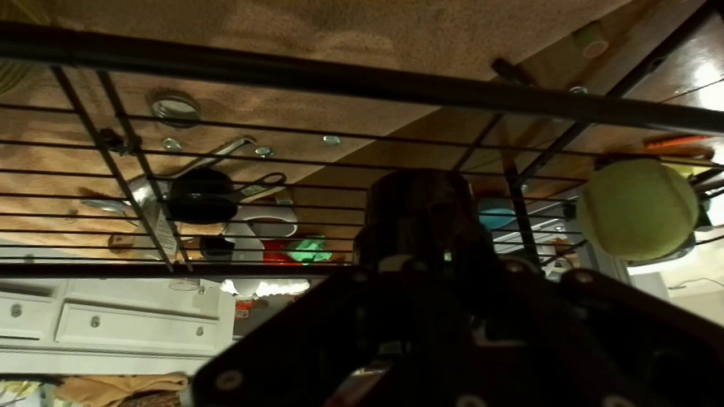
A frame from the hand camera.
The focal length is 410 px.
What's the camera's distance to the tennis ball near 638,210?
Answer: 24.4 centimeters
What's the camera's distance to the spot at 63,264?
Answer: 39.0 centimeters
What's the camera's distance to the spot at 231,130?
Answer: 43.5 centimeters
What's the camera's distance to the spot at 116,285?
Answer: 166.2 centimeters
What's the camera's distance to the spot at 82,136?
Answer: 43.0 centimeters
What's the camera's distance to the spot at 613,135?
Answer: 49.0 centimeters
